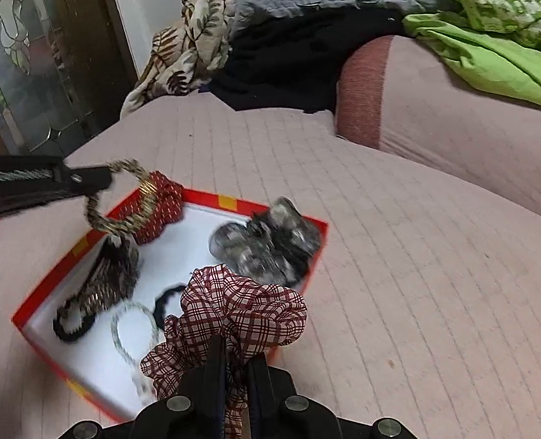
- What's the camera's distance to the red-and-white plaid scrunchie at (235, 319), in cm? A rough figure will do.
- About 12 cm.
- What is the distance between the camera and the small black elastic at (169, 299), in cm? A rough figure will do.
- Somewhere near 27 cm.
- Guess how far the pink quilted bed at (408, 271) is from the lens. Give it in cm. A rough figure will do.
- Close to 30 cm.
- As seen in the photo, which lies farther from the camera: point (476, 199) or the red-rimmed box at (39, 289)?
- Point (476, 199).
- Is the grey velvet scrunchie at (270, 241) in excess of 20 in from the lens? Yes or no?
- no
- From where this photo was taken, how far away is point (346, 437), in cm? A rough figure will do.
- 6 cm.
